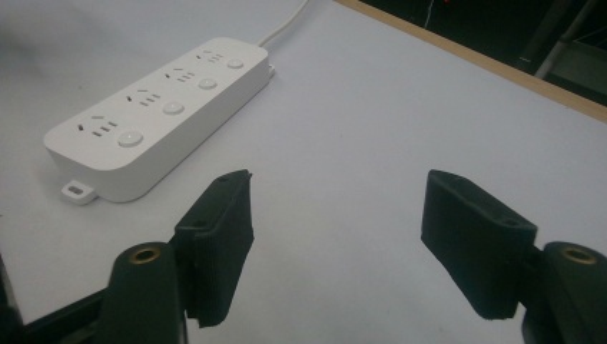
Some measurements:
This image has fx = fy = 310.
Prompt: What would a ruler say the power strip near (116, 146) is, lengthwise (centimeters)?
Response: Roughly 20.0cm.

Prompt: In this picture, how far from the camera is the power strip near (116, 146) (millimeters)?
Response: The depth is 203mm.

